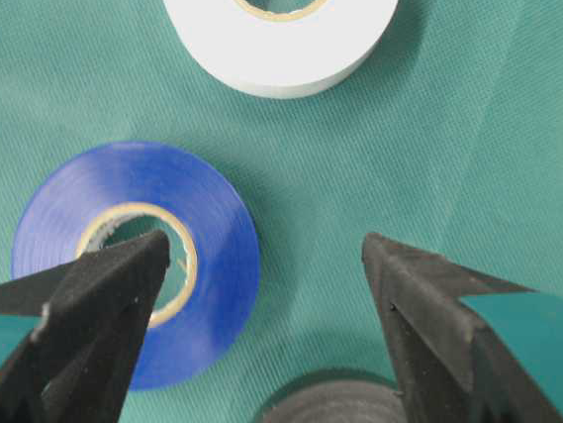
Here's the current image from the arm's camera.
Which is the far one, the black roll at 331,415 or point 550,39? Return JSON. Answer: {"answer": "point 550,39"}
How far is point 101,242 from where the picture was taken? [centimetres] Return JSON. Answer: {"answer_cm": 20.2}
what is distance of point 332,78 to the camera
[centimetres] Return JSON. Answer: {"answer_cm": 20.2}
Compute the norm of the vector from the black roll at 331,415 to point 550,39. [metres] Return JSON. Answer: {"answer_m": 0.144}
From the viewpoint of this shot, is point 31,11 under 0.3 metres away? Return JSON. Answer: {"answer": true}
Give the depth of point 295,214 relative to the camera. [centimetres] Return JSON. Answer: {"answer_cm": 21.3}
